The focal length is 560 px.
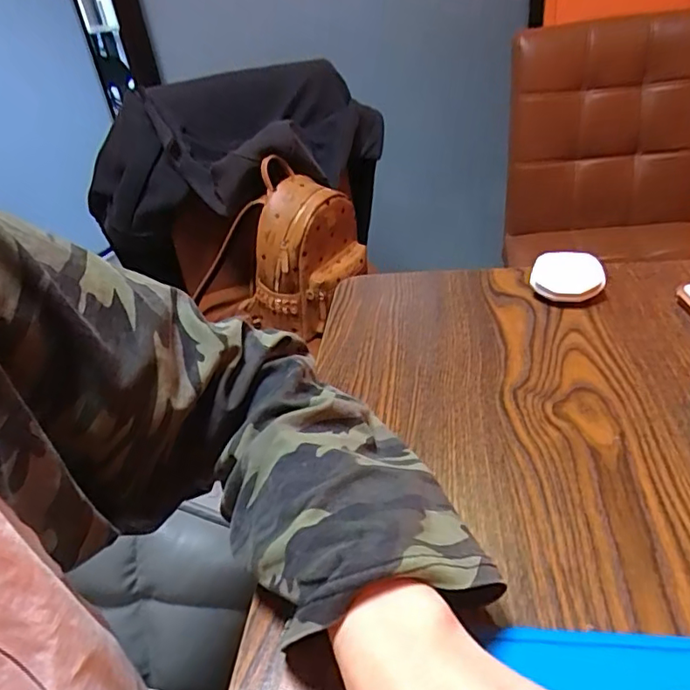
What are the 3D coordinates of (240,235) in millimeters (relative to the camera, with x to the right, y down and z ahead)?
(-189, -198, 1019)

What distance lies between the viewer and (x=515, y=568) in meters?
0.29

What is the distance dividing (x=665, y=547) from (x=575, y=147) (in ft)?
3.89

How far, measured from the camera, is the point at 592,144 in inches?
48.63

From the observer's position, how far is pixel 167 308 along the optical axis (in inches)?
12.55

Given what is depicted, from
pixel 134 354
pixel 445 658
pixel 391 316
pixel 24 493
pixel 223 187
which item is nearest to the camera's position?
pixel 445 658

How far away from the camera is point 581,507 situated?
313 mm

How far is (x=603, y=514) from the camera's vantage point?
309mm

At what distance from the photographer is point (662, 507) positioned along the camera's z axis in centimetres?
30.9

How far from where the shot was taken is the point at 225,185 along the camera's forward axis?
1003 mm

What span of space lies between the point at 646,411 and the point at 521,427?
84 millimetres

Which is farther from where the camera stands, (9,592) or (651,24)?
(651,24)

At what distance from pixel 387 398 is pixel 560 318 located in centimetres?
17.0

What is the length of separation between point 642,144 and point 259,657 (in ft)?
4.22

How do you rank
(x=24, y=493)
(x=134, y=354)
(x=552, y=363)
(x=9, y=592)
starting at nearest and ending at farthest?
(x=9, y=592) → (x=24, y=493) → (x=134, y=354) → (x=552, y=363)

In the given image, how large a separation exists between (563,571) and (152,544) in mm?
384

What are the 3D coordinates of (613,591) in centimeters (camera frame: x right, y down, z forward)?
(13.0, 12.0, 27.3)

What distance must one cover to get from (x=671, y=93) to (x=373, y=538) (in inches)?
47.48

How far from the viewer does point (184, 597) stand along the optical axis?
51.7 centimetres

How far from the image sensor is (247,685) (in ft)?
0.84

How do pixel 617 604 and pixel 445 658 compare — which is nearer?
pixel 445 658

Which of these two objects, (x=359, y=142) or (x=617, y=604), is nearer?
(x=617, y=604)

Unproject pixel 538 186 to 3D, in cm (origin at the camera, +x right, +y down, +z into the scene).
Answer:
(47.5, -38.9, 138.3)
